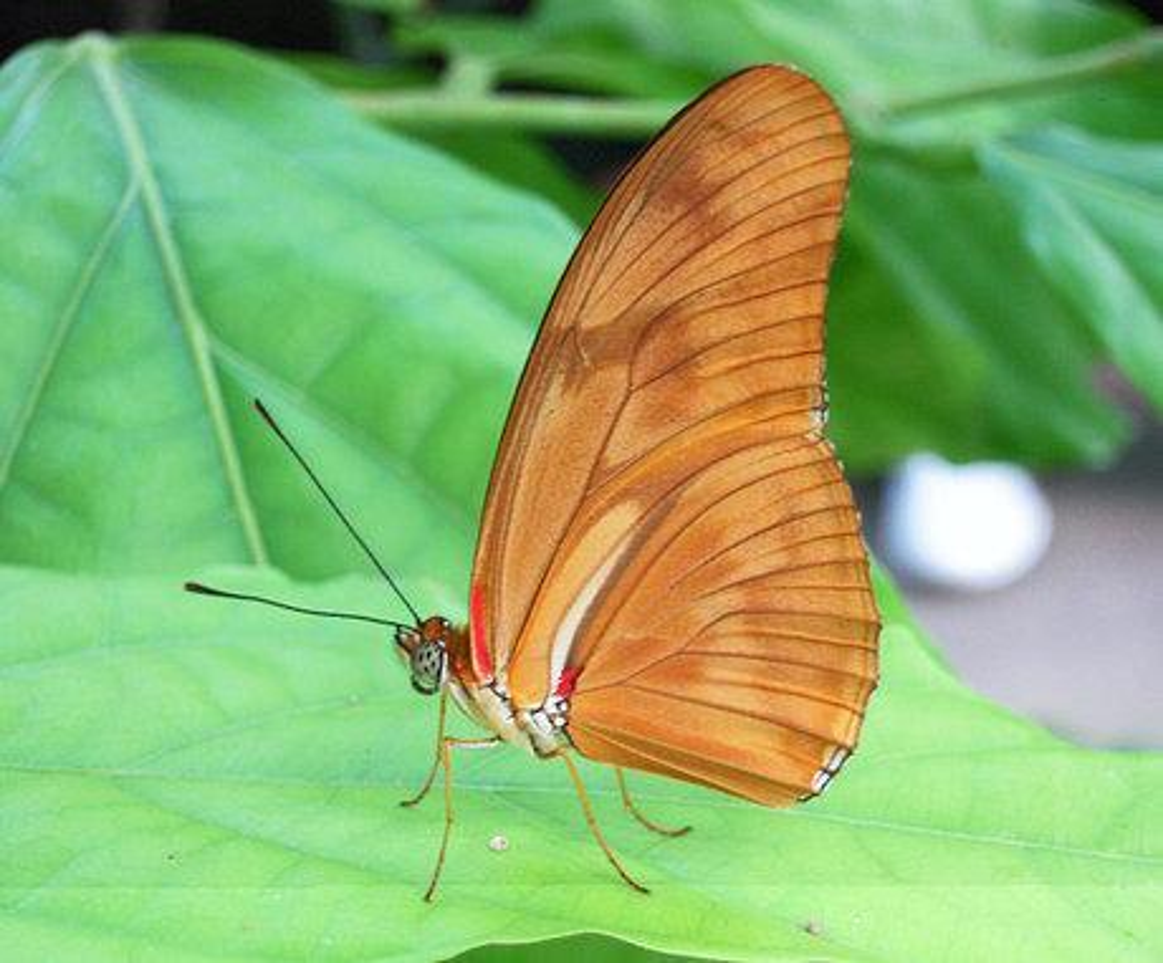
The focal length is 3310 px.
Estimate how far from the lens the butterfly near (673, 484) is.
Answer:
20.5 cm
